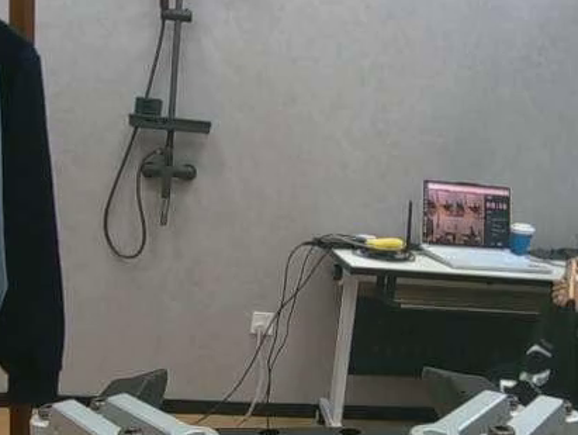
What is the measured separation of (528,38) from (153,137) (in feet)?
4.412

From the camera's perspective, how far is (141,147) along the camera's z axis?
1683mm

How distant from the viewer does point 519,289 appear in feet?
5.112

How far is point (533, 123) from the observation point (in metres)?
1.899

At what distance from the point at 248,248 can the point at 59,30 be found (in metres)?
0.939

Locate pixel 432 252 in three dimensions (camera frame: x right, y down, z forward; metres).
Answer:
(0.447, 0.112, 1.623)

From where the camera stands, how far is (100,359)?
177.0 centimetres

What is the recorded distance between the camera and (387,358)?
1.746 meters

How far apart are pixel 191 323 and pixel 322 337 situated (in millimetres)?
484

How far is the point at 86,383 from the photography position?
5.821 ft

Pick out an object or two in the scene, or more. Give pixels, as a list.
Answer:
- garment (30, 189)

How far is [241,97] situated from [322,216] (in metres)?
0.494

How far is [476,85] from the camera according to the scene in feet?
6.051

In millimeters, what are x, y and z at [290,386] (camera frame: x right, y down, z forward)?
(4, 636, 1895)

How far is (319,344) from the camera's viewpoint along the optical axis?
1.884 m
